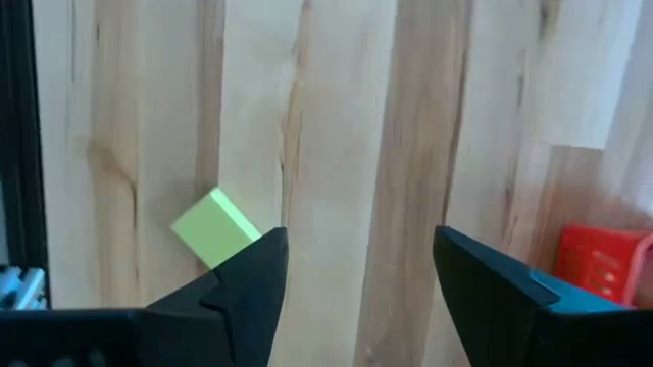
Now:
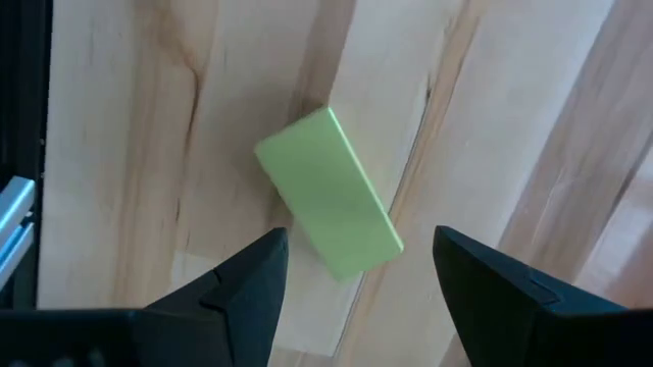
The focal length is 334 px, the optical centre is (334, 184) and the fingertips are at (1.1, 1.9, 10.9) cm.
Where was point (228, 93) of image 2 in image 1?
[153, 190]
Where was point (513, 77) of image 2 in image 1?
[337, 144]
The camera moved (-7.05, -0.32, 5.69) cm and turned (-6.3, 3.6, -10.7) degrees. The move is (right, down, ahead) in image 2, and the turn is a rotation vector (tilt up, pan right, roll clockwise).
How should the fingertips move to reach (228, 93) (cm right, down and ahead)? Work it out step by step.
Same point in image 1: (153, 190)
Lens distortion: small
Without the rotation = (153, 190) rotated by (6.3, -3.6, 10.7) degrees = (129, 115)
Shift in x = 129 - 228 = -99 px
Pixels from centre = 129 - 334 = -205 px
Depth = (focal length * move right - pixels from centre * move ahead) / shift = (334 * (-7.05) - (-205) * 5.69) / (-99) = (-2354.7 - (-1166.45)) / (-99) = -1188.25 / (-99) = 12.0 cm
Right of the camera = (x - centre x) * depth / focal length = (228 - 334) * 12.0 / 334 = -3.8 cm
Down from the camera = (y - centre y) * depth / focal length = (93 - 184) * 12.0 / 334 = -3.3 cm
From the fingertips = (right, down, depth) - fingertips = (-3.8, -3.3, 12.0) - (1.1, 1.9, 10.9) = (-4.9, -5.2, 1.1) cm
Would closing now pinch that exact spot? no
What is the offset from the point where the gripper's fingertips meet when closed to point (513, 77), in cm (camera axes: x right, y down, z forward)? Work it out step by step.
Same point in image 1: (337, 144)
Lens distortion: small
Without the rotation = (337, 144) rotated by (6.3, -3.6, 10.7) degrees = (327, 106)
Shift in x = 327 - 513 = -186 px
Pixels from centre = 327 - 334 = -7 px
Depth = (focal length * move right - pixels from centre * move ahead) / shift = (334 * (-7.05) - (-7) * 5.69) / (-186) = (-2354.7 - (-39.83)) / (-186) = -2314.87 / (-186) = 12.4 cm
Right of the camera = (x - centre x) * depth / focal length = (513 - 334) * 12.4 / 334 = 6.6 cm
Down from the camera = (y - centre y) * depth / focal length = (77 - 184) * 12.4 / 334 = -4.0 cm
From the fingertips = (right, down, depth) - fingertips = (6.6, -4.0, 12.4) - (1.1, 1.9, 10.9) = (5.5, -5.9, 1.5) cm
Would closing now pinch that exact spot? no
